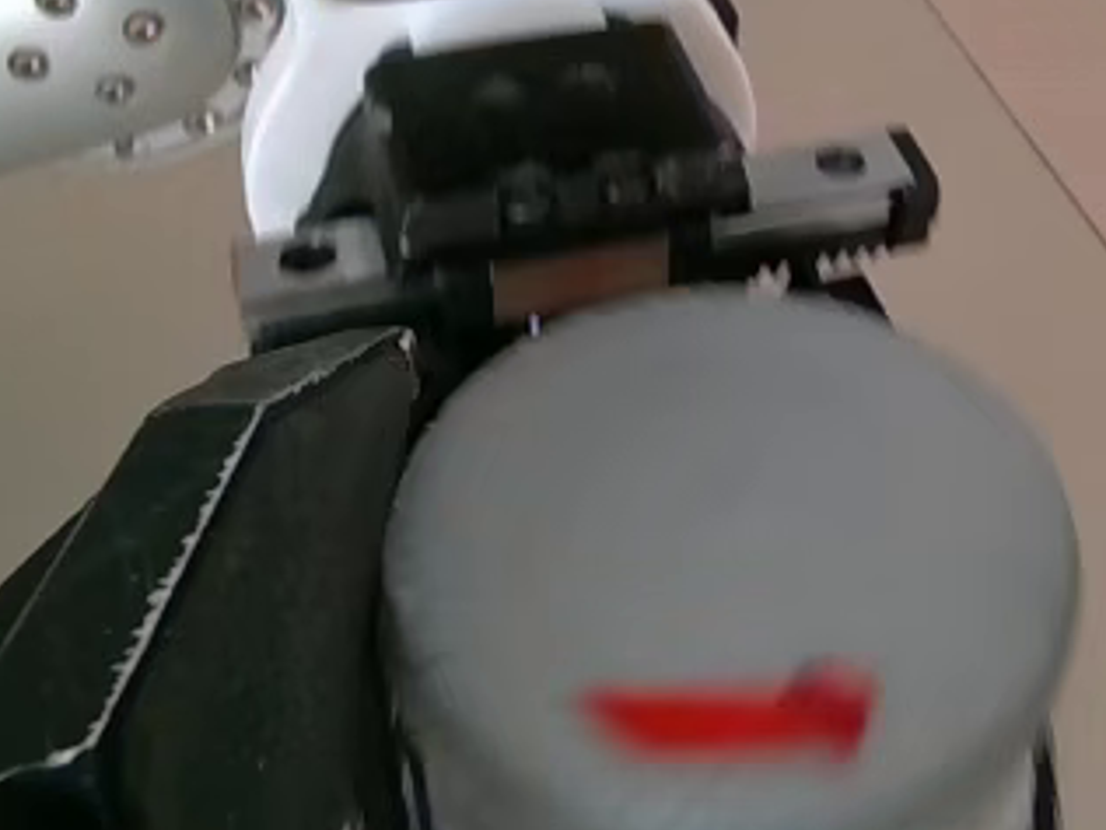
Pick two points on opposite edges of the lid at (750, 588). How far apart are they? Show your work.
Real size ≈ 4.8 cm
Endpoints: (394, 529), (1067, 642)
Size in the image = √((1067 − 394)² + (642 − 529)²) = 682 px
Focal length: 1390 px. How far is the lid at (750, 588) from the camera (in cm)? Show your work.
Depth = focal length × real size ÷ size in the image = 1390 × 4.8 ÷ 682 = 9.8 cm
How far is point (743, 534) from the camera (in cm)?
9.9
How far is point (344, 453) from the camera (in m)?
0.088
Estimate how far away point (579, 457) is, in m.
0.106
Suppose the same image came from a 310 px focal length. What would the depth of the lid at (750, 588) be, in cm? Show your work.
Depth = focal length × real size ÷ size in the image = 310 × 4.8 ÷ 682 = 2.2 cm
